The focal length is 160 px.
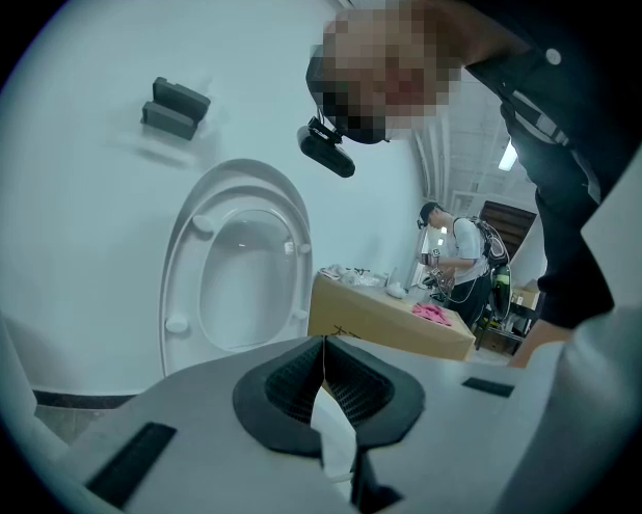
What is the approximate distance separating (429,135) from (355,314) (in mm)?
2604

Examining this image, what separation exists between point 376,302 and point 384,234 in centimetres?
119.3

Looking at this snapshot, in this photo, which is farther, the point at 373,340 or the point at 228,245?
the point at 373,340

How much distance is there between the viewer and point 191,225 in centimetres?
23.5

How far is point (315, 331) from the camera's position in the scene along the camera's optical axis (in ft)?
2.920

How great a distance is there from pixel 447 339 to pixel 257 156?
1027 millimetres

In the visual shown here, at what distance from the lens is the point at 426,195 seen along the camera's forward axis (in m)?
3.357

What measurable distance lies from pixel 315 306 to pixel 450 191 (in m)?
3.992

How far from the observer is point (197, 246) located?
9.81 inches

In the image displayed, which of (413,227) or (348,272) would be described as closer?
(348,272)

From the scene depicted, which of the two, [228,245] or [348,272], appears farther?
[348,272]

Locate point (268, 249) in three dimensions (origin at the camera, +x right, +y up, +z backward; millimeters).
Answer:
(-145, 20, -420)

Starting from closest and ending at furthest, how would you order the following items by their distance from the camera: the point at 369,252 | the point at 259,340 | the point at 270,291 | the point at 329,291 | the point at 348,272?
the point at 259,340, the point at 270,291, the point at 329,291, the point at 348,272, the point at 369,252

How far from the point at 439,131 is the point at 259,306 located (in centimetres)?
278.7

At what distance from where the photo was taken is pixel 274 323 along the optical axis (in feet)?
1.327

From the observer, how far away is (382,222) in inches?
62.14

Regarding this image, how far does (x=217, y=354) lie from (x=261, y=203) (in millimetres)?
360

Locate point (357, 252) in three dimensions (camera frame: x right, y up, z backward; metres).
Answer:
(0.313, 0.036, -1.305)

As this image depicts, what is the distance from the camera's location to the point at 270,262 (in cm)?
42.8

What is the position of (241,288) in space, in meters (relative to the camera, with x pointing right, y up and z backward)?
(-0.207, -0.081, -0.380)

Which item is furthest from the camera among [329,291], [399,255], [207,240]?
[399,255]

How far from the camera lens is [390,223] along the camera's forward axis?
1743 mm

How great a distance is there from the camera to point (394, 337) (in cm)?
61.4
